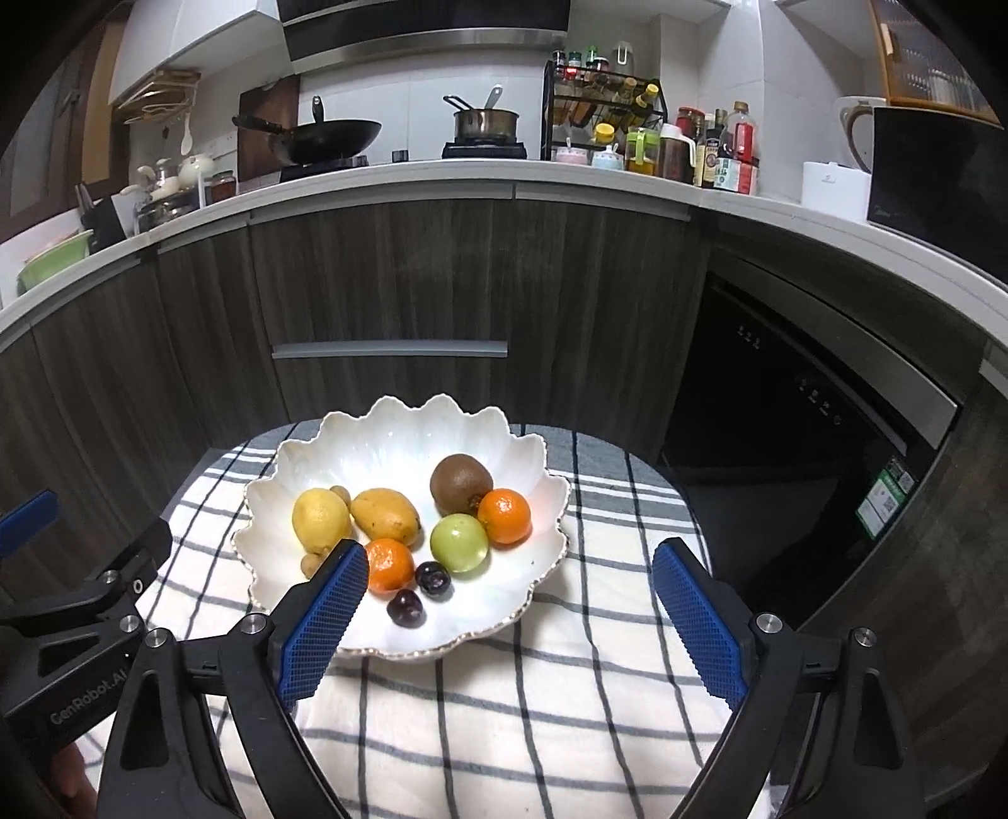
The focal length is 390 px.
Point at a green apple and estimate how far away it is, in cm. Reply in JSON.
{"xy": [458, 542], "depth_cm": 29.4}
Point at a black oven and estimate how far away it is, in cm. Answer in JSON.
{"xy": [788, 441], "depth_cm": 45.3}
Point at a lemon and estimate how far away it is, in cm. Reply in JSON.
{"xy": [320, 521], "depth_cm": 29.0}
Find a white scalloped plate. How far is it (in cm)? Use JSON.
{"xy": [391, 435], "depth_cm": 41.1}
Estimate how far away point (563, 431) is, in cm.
49.6
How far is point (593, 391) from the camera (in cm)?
90.2
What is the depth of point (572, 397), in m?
0.91
